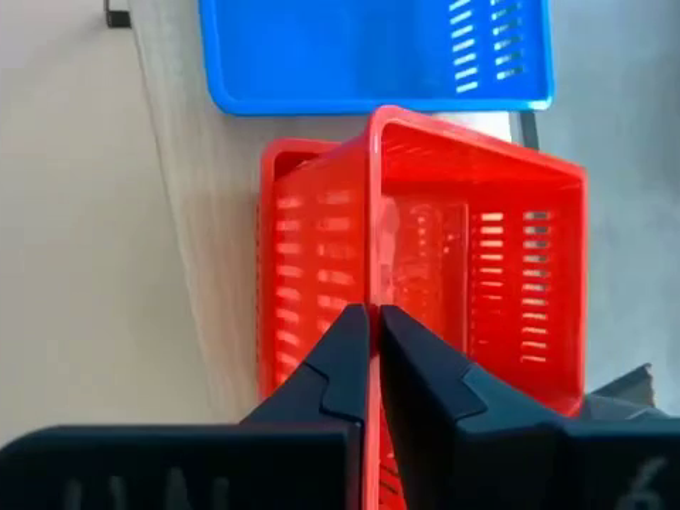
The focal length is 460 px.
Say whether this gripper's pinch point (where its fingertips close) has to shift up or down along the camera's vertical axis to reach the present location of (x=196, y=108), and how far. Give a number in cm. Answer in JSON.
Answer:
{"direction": "up", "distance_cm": 7.9}

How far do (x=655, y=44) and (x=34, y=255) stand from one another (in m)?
2.256

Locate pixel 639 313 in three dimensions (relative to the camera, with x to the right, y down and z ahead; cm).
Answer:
(118.4, 23.2, 179.8)

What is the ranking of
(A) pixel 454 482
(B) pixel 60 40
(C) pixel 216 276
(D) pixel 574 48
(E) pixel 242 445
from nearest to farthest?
1. (E) pixel 242 445
2. (A) pixel 454 482
3. (C) pixel 216 276
4. (B) pixel 60 40
5. (D) pixel 574 48

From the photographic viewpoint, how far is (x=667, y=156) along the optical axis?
1.857 meters

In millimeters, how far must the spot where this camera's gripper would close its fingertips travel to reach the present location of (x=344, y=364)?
36

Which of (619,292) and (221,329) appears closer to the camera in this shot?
(221,329)

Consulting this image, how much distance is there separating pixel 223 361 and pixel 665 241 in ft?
7.118

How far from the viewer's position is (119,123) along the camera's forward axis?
0.315 meters

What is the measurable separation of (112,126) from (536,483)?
34.0 cm

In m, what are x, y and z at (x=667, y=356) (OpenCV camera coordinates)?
(1.360, 0.420, 1.883)

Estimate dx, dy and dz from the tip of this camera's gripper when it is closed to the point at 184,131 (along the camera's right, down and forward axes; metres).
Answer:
(-0.074, -0.069, 0.078)

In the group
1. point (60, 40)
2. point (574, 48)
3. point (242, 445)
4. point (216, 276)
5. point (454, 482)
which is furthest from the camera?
point (574, 48)

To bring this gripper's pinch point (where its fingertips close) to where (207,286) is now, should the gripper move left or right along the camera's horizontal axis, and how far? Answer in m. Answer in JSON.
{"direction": "left", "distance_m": 0.064}

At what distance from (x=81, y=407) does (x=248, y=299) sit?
0.643ft

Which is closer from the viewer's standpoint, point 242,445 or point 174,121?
point 242,445

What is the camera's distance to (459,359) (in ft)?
0.257

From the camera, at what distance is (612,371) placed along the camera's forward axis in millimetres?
1738

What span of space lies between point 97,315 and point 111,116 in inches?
5.32

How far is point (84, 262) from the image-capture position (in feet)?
1.010

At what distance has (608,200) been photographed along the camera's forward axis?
1.709 meters

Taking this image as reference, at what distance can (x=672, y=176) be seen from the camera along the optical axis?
6.149 feet

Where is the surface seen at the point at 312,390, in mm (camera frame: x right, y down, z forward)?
(-4, 20, 66)

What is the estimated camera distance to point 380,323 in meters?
0.098

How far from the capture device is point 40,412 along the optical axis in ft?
0.979

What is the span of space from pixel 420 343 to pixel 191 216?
129 millimetres

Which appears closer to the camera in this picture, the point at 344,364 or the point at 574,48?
the point at 344,364
